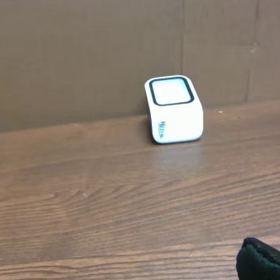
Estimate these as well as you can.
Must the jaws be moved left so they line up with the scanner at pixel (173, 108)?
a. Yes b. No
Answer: b
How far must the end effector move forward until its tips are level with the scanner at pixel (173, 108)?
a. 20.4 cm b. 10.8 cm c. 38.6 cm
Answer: c
